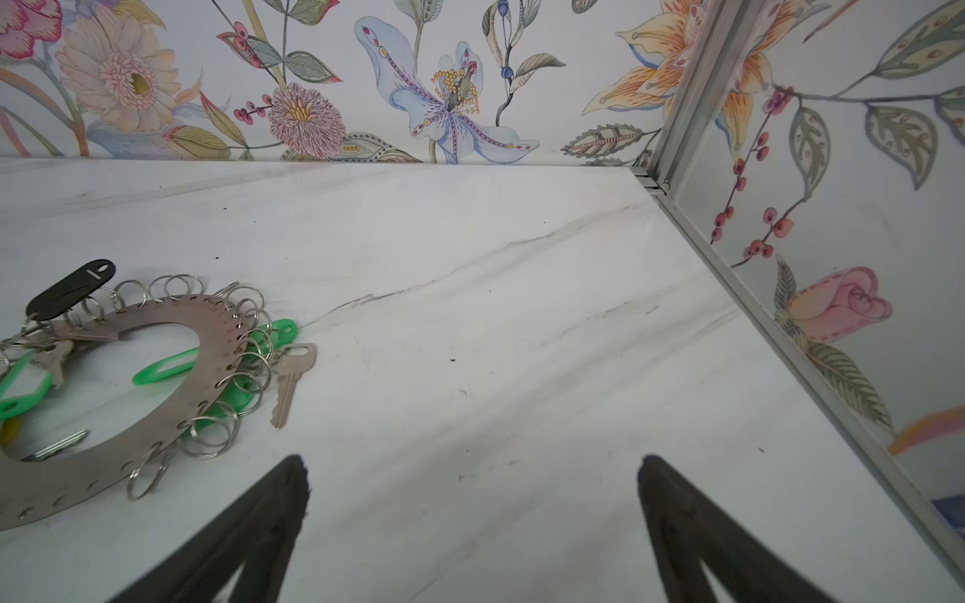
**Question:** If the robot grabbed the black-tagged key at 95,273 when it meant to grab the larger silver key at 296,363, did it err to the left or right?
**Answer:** left

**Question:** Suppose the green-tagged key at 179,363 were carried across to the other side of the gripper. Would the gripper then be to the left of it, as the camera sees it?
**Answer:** yes

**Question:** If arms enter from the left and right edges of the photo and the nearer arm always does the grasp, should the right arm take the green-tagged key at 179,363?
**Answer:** no

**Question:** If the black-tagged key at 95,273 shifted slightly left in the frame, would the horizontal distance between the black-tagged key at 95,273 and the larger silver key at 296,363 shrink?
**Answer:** no

